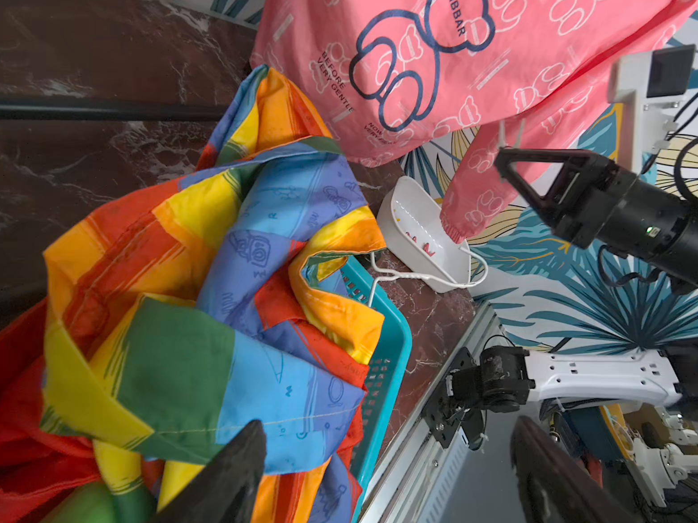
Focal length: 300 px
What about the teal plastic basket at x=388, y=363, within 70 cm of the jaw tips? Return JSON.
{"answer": true}

